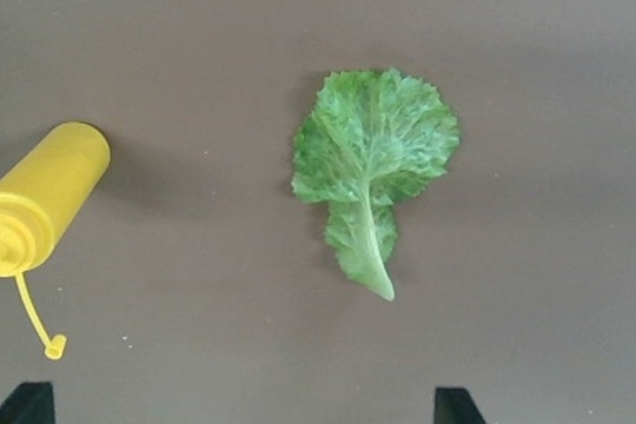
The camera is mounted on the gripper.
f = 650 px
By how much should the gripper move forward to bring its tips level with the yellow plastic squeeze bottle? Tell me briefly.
Around 17.2 cm to go.

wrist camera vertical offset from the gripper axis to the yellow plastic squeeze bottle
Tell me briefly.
Just 1.5 cm up.

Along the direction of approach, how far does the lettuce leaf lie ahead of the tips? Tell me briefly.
About 30.1 cm, forward only.

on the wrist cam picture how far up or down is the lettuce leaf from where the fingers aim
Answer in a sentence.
That's 4.8 cm up, gripper frame.

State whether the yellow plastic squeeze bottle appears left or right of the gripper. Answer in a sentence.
The answer is left.

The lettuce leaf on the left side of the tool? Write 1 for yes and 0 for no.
0

